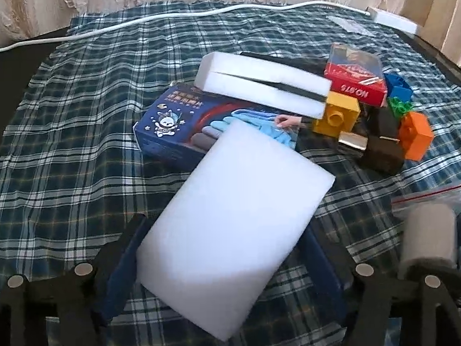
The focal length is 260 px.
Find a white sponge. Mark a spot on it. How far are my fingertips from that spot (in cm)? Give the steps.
Where the fingertips would meet: at (220, 217), depth: about 13.1 cm
White sponge: at (239, 226), depth: about 9.6 cm
Forward = object depth - fingertip depth = 9.6 - 13.1 = -3.5 cm
Right of the fingertips: about 0.7 cm
Down from the fingertips: about -0.5 cm
Total distance = sqrt(forward^2 + right^2 + down^2) = sqrt((-3.5)^2 + 0.7^2 + (-0.5)^2) = 3.6 cm
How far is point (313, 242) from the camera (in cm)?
9.1
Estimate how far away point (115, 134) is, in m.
0.18
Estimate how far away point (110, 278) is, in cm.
7.0
